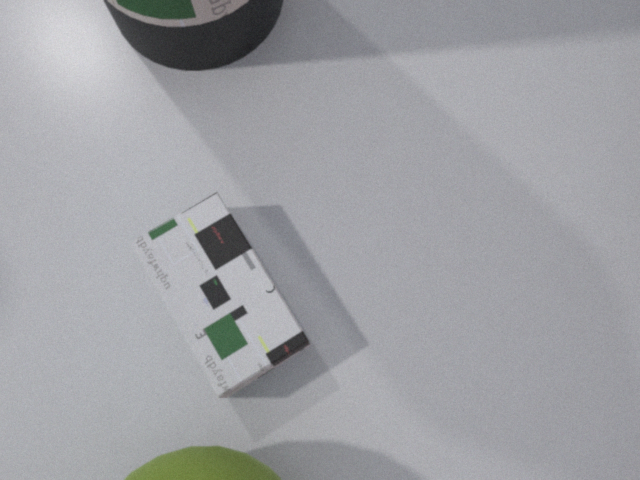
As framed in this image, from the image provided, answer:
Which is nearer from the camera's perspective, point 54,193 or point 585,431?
point 585,431

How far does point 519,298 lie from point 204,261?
14.2 cm

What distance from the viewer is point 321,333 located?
0.293m

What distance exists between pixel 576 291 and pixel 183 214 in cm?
17.9

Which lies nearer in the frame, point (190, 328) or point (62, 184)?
point (190, 328)

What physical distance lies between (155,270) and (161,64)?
111 millimetres

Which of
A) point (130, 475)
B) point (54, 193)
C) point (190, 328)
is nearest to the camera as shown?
point (130, 475)

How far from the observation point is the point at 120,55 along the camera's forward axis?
0.326 meters

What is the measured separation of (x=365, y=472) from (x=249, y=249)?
4.22 inches

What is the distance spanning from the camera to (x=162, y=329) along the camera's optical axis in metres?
0.294

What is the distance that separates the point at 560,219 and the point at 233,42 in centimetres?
17.4

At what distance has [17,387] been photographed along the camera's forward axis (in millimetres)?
288

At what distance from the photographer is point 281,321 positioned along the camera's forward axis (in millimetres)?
269

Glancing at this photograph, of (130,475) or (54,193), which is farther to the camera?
(54,193)

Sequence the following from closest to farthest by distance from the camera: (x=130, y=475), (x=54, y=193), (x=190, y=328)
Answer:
1. (x=130, y=475)
2. (x=190, y=328)
3. (x=54, y=193)

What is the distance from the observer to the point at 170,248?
277 millimetres

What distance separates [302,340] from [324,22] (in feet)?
0.536

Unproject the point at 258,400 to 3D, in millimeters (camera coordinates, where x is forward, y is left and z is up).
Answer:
(287, 27, -70)

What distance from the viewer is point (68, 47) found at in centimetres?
32.7

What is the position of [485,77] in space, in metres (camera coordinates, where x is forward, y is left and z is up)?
(0.323, -0.081, 0.080)

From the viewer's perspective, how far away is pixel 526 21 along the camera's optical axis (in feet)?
1.082

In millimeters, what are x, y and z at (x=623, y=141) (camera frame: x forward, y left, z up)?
(315, -146, 47)

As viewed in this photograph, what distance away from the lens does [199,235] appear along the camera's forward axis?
0.911 ft
